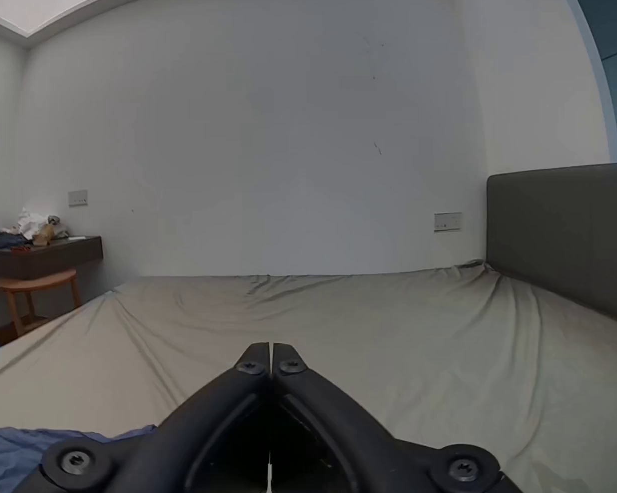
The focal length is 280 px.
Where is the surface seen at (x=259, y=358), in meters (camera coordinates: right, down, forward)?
(-0.017, 0.040, 0.097)

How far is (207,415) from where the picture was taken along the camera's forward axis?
0.208 feet

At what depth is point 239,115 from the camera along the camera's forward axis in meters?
1.34

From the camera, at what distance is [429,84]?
4.374ft

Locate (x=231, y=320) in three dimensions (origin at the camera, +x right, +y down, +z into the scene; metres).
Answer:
(-0.263, 0.262, 0.943)

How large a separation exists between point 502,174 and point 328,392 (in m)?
1.59

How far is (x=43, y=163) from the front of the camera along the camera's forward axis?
1.33m

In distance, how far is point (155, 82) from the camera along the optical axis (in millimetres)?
1288

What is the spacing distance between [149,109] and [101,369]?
1392 millimetres

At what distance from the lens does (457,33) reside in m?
1.27

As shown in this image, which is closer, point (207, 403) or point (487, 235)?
point (207, 403)

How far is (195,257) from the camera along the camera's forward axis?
145.8cm

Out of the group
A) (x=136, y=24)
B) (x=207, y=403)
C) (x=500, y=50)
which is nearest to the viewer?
(x=207, y=403)

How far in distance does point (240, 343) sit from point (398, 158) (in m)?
1.17

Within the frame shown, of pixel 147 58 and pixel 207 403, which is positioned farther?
pixel 147 58

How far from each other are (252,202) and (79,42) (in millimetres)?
1800

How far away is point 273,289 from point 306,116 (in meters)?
0.88

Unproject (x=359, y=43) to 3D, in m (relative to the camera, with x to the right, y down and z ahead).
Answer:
(0.315, -1.108, 1.290)

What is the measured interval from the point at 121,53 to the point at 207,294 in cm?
160.1

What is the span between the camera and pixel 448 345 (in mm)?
724

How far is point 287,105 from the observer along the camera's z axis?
1344mm

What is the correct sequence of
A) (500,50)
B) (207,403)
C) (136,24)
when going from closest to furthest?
(207,403) < (500,50) < (136,24)
